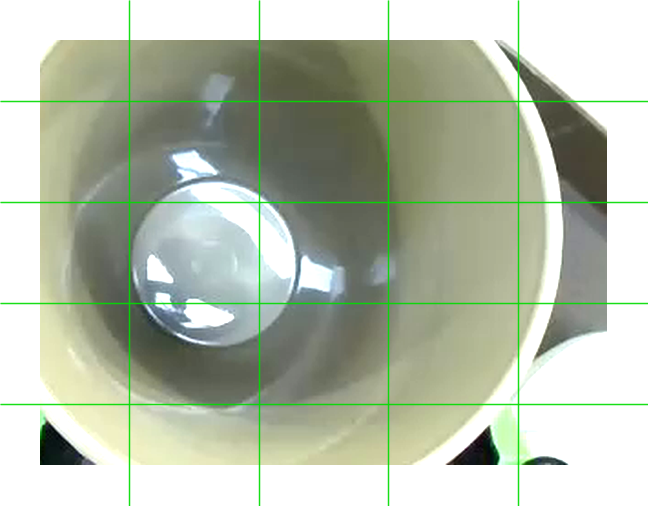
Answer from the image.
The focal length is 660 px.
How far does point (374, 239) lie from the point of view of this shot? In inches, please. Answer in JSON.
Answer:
{"value_in": 6.0}
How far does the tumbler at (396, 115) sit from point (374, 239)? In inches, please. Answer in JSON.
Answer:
{"value_in": 1.4}
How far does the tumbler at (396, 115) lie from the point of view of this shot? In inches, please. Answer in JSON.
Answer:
{"value_in": 4.9}
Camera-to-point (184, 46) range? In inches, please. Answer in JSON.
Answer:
{"value_in": 4.5}
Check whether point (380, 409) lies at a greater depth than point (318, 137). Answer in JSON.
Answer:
{"value": false}
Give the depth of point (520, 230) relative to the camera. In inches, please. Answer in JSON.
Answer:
{"value_in": 4.0}
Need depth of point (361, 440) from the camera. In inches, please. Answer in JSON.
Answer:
{"value_in": 4.2}
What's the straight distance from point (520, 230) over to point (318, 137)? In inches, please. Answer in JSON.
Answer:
{"value_in": 2.4}
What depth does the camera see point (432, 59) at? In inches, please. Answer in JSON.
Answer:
{"value_in": 4.2}
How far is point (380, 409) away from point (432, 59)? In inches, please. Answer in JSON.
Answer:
{"value_in": 2.4}
